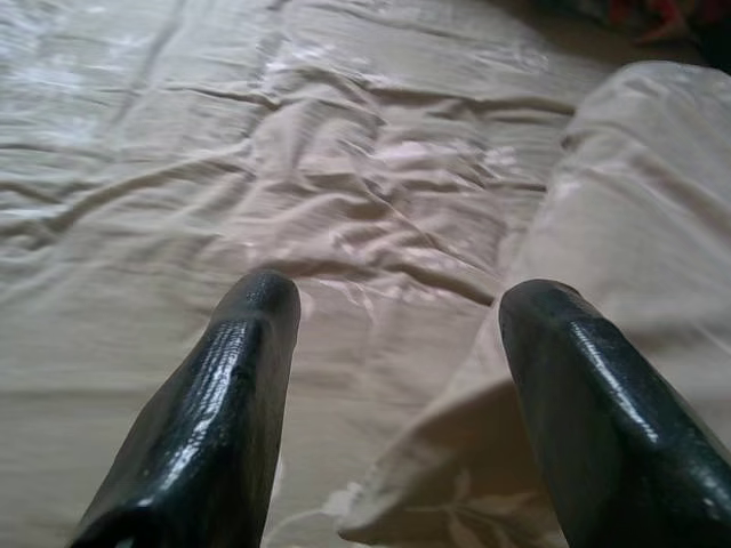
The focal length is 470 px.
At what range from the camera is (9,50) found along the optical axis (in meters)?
0.54

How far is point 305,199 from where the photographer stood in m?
0.47

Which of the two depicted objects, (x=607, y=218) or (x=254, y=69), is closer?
(x=607, y=218)

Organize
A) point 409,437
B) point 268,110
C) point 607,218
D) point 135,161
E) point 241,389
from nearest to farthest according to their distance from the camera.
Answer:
1. point 241,389
2. point 409,437
3. point 607,218
4. point 135,161
5. point 268,110

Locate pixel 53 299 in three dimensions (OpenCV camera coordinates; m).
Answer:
(-0.244, 0.020, 0.356)

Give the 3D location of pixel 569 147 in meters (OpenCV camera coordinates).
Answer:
(0.234, -0.146, 0.537)

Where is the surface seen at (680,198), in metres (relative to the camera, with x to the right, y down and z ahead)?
(0.270, -0.065, 0.398)

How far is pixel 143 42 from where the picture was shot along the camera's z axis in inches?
23.44

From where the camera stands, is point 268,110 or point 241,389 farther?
point 268,110

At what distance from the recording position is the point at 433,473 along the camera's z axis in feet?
0.88

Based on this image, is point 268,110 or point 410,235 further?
point 268,110

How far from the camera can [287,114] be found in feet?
1.81

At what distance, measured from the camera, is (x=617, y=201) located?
0.40m

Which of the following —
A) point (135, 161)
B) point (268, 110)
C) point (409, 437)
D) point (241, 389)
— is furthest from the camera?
point (268, 110)

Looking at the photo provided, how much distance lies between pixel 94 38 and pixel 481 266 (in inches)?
21.96

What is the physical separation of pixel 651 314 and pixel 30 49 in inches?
27.55

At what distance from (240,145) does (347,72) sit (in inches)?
8.54

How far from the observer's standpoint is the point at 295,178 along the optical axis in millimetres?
486

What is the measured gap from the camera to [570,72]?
0.75 meters

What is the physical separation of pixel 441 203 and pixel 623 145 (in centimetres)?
18.6

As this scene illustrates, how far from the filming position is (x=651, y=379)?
0.06m

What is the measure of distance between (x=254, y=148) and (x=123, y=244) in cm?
17.6

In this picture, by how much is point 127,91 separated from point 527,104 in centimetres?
52.2
